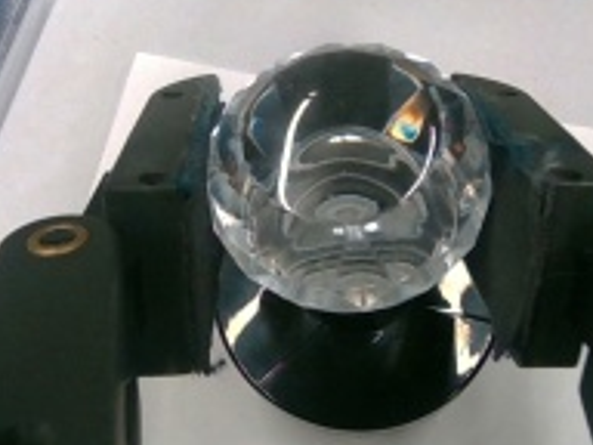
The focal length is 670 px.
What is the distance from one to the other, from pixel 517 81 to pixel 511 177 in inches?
3.36

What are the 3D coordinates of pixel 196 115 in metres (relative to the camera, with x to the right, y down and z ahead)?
(-0.014, -0.015, 0.095)

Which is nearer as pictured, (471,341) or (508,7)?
(471,341)

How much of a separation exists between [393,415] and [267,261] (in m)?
0.038

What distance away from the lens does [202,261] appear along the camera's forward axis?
0.280 ft

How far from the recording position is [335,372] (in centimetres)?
10.6

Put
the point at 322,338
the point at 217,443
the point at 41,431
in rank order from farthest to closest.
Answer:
the point at 217,443 → the point at 322,338 → the point at 41,431

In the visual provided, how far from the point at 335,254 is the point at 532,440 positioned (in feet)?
0.258

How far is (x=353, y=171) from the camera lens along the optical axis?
87mm

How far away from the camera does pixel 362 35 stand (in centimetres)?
17.0

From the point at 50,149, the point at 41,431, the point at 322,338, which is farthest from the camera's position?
the point at 50,149

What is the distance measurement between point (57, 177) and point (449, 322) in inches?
4.05

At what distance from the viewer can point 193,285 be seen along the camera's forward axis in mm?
83

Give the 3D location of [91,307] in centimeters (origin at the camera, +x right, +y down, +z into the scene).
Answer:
(-2.0, 0.8, 6.7)

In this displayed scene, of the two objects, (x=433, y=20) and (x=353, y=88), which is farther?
(x=433, y=20)

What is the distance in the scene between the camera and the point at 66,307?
0.219 ft

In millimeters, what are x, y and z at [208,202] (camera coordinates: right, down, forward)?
(-11, -3, 87)

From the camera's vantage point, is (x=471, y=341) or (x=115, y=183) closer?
(x=115, y=183)

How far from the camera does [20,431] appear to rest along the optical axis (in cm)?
5.4

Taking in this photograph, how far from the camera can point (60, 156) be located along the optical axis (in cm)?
16.5

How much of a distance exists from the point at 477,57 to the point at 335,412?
0.329ft

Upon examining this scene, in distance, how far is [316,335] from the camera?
10.6 centimetres

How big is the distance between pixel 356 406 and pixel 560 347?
3.3 cm
